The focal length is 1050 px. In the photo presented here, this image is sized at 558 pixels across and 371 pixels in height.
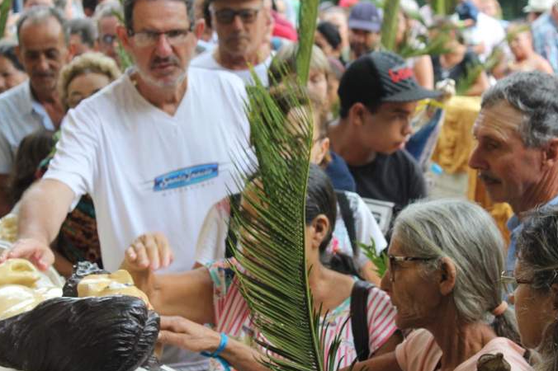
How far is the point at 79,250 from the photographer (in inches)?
186

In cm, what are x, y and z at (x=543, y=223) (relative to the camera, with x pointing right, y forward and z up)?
(58, 232, -8)

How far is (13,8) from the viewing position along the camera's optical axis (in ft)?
41.6

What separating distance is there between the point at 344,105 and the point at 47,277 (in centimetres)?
198

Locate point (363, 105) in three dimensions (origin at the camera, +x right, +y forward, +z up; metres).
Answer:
(0.40, 4.98, 0.38)

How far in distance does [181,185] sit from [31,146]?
4.62ft

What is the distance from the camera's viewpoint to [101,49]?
25.4 feet

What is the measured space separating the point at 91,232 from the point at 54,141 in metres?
0.86

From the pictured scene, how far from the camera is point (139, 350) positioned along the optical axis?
101 inches

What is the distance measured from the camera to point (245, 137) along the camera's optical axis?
4.24 metres

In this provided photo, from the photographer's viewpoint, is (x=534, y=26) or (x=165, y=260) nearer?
(x=165, y=260)

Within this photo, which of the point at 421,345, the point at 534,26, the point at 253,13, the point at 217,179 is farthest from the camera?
the point at 534,26

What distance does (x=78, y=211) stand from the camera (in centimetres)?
474

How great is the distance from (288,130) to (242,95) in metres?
1.96

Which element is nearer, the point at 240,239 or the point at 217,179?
the point at 240,239

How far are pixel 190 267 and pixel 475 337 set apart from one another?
5.20 feet

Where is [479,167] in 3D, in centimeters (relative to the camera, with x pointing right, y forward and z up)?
(74, 386, 6)

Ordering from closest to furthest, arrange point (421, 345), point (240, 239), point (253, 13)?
point (240, 239), point (421, 345), point (253, 13)

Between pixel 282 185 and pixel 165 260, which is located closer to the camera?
pixel 282 185

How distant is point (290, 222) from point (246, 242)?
155 mm

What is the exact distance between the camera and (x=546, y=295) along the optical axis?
7.38ft

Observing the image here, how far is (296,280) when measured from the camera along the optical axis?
8.60ft

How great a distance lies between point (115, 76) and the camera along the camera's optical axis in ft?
18.2
